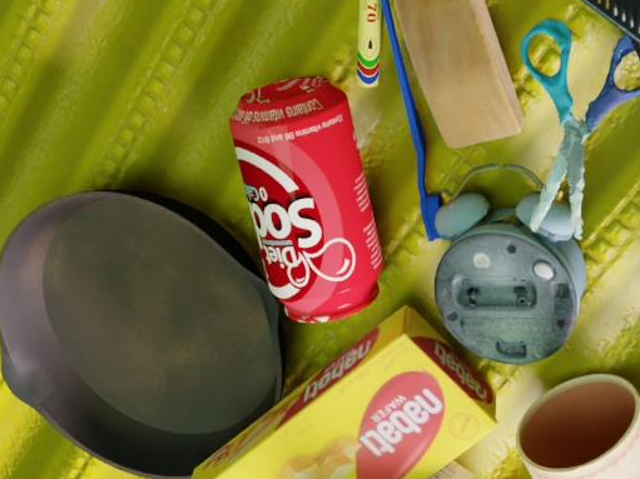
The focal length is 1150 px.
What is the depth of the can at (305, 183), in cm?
72.0
